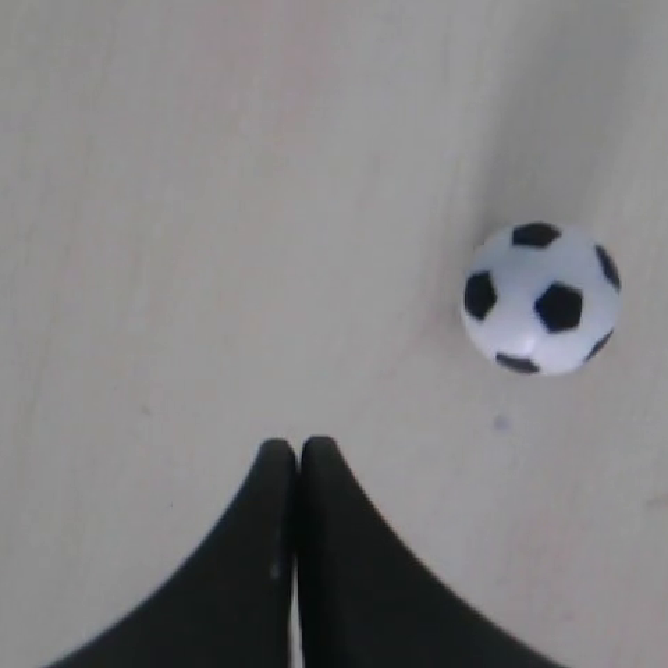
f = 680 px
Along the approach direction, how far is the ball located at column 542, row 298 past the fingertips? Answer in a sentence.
Depth-wise, along the approach, the ball located at column 542, row 298 lies in front of the fingers by 3.6 cm.
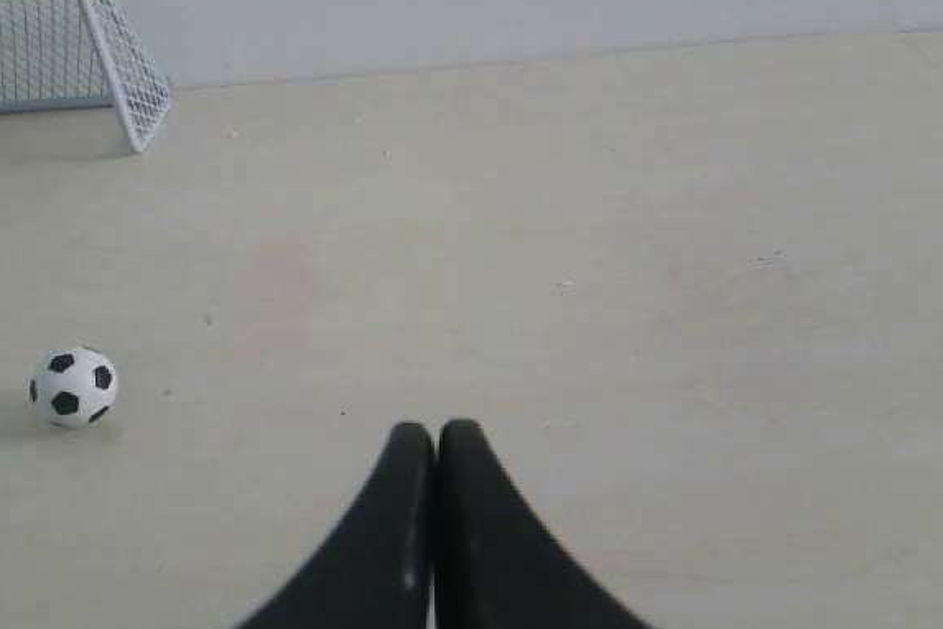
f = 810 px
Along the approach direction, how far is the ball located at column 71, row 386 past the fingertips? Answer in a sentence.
Depth-wise, along the approach, the ball located at column 71, row 386 lies in front of the fingers by 21.2 cm.
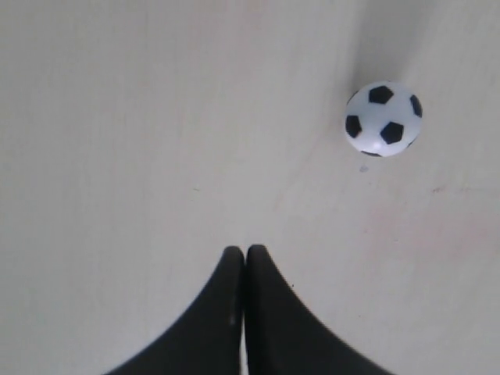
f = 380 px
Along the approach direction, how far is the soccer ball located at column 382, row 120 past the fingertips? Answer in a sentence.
Depth-wise, along the approach, the soccer ball located at column 382, row 120 lies in front of the fingers by 6.4 cm.
